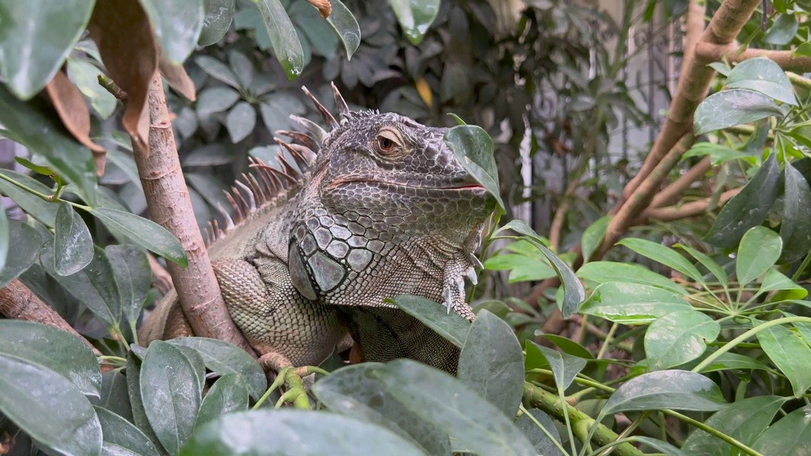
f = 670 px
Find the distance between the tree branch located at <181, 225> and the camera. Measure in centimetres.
about 34.5 centimetres
